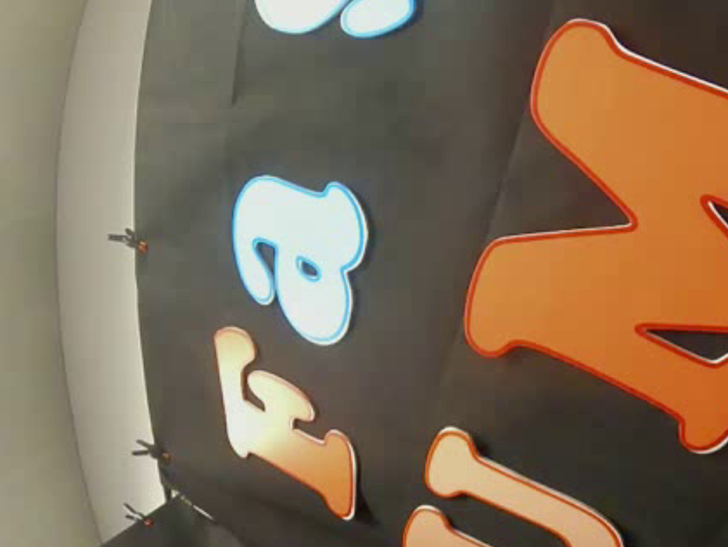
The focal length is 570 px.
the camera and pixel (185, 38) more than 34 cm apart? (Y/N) Y.
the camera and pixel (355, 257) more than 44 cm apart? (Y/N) Y.
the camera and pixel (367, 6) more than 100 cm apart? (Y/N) N.
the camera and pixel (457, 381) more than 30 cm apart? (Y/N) Y.
